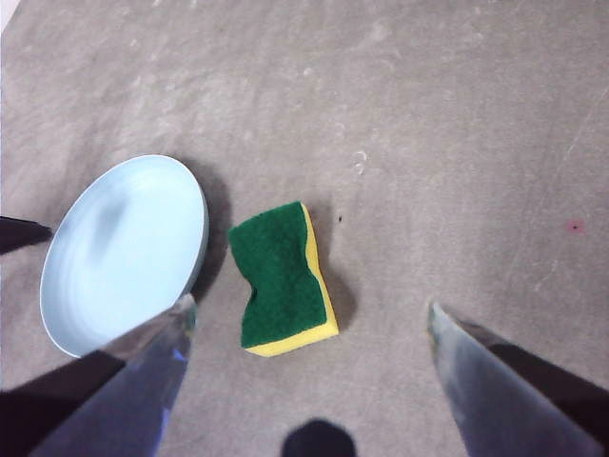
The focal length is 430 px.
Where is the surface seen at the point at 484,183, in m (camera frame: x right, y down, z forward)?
(0.121, -0.031, 0.302)

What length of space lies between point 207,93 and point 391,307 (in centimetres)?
32.0

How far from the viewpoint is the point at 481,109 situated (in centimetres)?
32.5

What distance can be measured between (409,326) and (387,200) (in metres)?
0.097

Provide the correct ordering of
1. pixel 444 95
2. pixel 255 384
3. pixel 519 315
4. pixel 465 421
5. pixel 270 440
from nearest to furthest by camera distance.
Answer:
1. pixel 465 421
2. pixel 519 315
3. pixel 270 440
4. pixel 255 384
5. pixel 444 95

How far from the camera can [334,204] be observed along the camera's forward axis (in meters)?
0.350

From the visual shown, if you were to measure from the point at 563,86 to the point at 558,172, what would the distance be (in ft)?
0.225

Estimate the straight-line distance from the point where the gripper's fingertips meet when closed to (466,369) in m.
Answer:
0.048

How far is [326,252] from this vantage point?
0.337 m

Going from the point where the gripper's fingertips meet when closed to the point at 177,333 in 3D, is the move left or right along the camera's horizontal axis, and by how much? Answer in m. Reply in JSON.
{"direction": "left", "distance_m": 0.035}

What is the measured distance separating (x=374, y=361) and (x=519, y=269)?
0.363 feet

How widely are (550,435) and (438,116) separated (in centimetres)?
29.5

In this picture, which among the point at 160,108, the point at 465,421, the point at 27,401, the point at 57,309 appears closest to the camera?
the point at 27,401

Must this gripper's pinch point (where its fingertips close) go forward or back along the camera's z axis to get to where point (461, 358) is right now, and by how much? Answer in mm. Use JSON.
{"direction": "back", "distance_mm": 26}

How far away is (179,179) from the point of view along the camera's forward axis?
0.424 m

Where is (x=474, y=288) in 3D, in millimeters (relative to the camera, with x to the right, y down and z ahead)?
(105, 40, 280)

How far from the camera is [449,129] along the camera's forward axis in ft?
1.083

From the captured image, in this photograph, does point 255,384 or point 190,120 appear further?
point 190,120

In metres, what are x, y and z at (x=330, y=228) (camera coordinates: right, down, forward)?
(0.015, 0.001, 0.344)

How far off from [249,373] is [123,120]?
366 mm

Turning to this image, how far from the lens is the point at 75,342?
404mm

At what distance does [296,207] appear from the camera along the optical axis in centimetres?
32.3

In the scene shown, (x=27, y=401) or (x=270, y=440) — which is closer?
(x=27, y=401)

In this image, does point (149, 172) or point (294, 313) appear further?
point (149, 172)

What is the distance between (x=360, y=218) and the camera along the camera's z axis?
33.5 cm

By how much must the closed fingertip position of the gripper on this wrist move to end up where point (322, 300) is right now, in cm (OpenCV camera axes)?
(0.7, 2.3, 15.4)

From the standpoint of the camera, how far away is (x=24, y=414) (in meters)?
0.062
